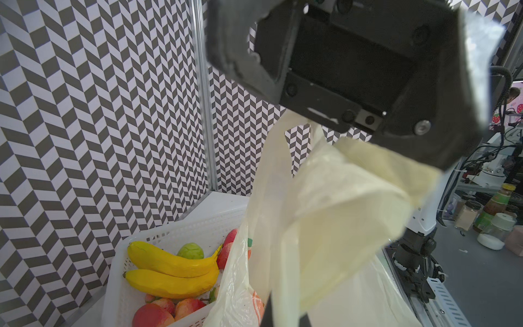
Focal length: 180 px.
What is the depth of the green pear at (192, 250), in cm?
43.0
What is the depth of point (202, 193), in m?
0.813
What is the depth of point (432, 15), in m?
0.085
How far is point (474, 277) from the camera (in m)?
0.537
